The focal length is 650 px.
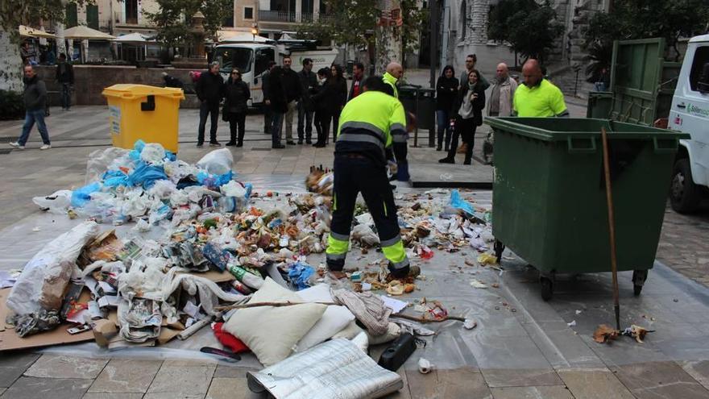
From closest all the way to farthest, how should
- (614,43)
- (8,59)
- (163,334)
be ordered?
(163,334) → (614,43) → (8,59)

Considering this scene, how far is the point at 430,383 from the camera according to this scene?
3.69m

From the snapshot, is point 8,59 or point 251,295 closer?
point 251,295

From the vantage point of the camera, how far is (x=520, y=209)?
5074 mm

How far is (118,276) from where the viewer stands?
4.52 m

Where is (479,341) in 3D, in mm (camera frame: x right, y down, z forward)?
(807, 913, 4211)

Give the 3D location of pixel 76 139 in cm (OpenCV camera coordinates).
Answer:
(-605, -132, 1426)

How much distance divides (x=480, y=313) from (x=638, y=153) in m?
1.59

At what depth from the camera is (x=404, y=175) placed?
6.64 m

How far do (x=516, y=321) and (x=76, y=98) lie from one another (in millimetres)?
20034

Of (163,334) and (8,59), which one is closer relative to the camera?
(163,334)

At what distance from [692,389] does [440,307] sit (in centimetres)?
168

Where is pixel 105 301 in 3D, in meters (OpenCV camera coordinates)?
(-1.64, 0.68, 4.32)

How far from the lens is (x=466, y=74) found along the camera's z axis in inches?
429

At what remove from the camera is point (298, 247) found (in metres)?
5.96

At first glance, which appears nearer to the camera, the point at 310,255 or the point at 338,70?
the point at 310,255

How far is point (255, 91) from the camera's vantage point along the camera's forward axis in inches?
780

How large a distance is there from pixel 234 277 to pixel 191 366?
105 cm

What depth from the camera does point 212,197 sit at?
729 cm

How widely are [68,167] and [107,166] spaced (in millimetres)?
2539

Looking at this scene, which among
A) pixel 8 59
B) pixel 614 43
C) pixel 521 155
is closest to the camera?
pixel 521 155

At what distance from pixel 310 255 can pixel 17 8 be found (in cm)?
1544

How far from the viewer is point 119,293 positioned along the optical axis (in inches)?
171
